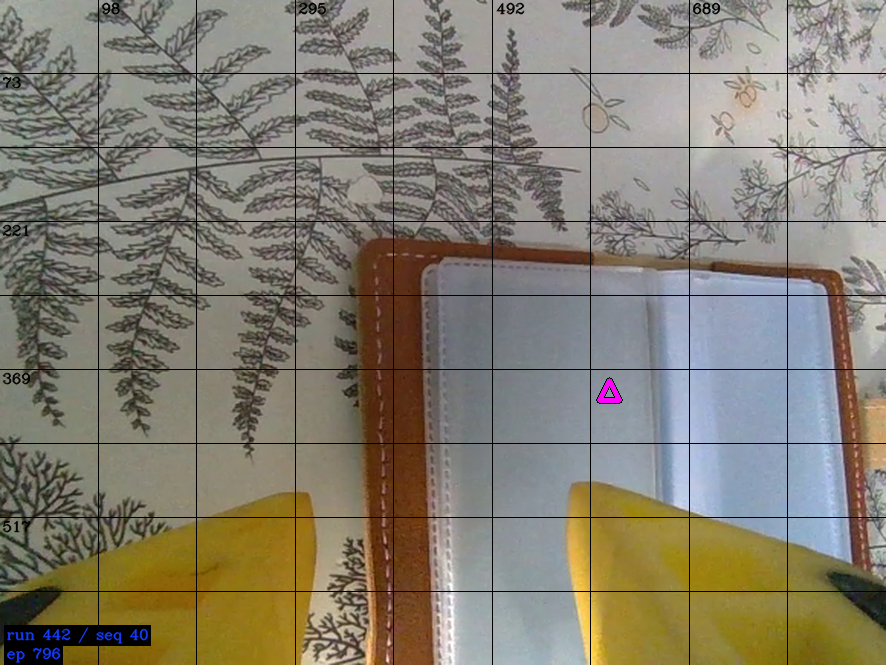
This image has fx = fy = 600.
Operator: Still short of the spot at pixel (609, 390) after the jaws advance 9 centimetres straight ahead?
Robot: Nope.
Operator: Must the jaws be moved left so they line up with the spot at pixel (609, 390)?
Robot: Nope.
